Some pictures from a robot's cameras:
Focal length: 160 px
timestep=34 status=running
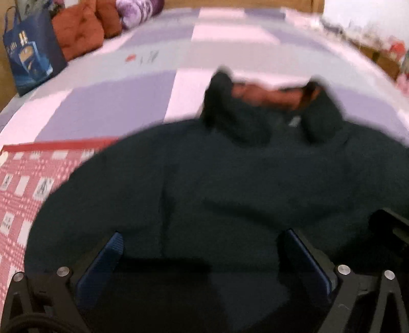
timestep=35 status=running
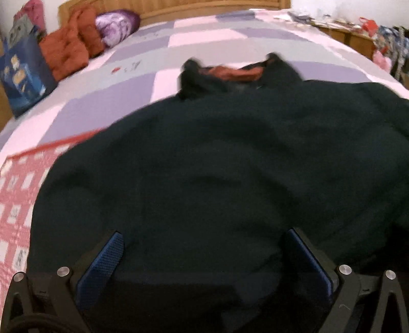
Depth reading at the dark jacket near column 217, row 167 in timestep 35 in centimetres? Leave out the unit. 13.0
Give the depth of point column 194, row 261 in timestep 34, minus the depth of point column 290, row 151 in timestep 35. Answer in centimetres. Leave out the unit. -3.3
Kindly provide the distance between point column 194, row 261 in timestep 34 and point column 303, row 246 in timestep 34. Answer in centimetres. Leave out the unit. 7.2
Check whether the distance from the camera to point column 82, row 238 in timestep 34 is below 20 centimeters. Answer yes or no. Yes
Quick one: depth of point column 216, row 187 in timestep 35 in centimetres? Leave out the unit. 12.2
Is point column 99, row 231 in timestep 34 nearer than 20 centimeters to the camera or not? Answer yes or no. Yes
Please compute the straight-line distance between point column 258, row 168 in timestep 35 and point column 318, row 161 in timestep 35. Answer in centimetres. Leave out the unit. 6.2
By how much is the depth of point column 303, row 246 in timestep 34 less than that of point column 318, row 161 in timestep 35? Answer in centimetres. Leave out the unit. 4.3
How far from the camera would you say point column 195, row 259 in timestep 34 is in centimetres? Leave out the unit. 9.7
